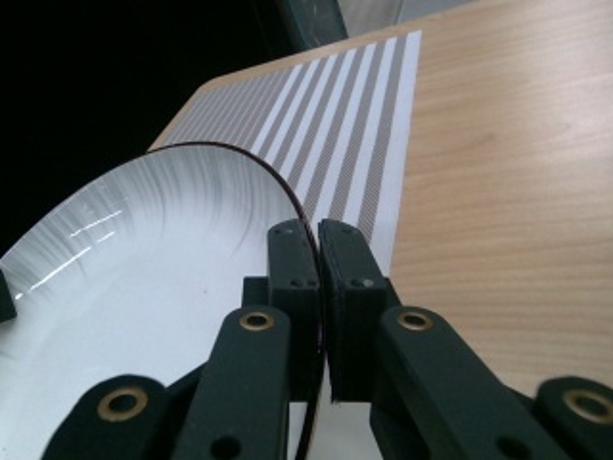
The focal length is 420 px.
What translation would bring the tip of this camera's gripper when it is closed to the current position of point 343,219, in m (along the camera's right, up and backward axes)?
(0.024, 0.016, -0.167)

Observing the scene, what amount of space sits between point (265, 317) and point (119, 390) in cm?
2.6

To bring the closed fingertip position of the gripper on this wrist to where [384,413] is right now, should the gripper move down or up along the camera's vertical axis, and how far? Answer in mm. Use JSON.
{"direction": "down", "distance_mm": 25}

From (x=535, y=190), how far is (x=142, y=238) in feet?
0.695

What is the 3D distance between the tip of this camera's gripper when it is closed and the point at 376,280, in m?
0.034

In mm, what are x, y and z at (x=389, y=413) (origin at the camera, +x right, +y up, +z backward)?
(15, -32, -75)

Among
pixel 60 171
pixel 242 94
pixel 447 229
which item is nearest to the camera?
pixel 447 229

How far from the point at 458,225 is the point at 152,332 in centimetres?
17.3

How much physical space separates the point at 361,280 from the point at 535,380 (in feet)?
0.430

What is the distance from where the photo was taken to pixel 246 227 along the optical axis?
17.2cm

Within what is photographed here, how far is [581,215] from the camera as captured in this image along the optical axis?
0.218 m

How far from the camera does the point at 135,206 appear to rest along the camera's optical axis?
0.193m

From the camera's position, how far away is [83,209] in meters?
0.196

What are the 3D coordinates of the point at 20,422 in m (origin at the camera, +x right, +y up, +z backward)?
(-0.120, -0.081, -0.164)

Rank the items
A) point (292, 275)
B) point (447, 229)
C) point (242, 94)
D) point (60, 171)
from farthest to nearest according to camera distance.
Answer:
1. point (60, 171)
2. point (242, 94)
3. point (447, 229)
4. point (292, 275)

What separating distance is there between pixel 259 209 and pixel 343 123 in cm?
22.5

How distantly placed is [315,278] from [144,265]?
0.435 ft

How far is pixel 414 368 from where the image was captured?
0.062 m

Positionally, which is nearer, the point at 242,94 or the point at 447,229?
the point at 447,229

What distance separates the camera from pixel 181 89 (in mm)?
1478

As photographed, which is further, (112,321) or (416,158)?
(416,158)

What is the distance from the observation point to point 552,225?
8.68 inches

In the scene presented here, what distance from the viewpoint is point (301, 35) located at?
1.553 meters

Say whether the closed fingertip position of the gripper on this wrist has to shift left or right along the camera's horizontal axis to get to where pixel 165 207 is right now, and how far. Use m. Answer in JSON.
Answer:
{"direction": "left", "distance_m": 0.066}

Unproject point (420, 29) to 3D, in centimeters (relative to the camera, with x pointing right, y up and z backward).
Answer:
(12.0, 21.3, -45.0)

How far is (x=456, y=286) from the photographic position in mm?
215

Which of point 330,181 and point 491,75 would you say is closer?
point 330,181
